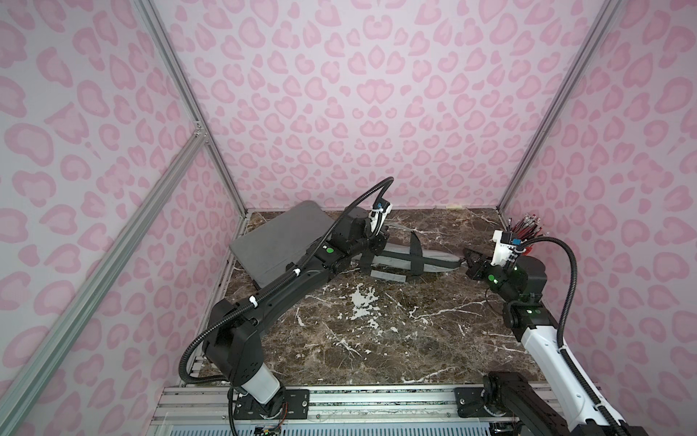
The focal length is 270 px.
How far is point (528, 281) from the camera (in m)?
0.574
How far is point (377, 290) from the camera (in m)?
0.979
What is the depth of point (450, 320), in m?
0.906
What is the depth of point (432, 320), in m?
0.911
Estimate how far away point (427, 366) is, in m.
0.818
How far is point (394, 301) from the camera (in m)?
0.954
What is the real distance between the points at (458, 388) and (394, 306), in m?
0.300
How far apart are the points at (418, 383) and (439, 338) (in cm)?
15.3
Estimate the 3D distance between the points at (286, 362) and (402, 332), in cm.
37.4
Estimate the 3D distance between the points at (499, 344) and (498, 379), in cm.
22.8
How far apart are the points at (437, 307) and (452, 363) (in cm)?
17.9
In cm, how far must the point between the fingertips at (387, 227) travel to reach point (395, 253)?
8.0
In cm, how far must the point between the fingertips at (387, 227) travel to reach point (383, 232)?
9.7
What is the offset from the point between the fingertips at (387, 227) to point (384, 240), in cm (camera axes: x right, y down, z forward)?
-1.7, 3.3, -10.5
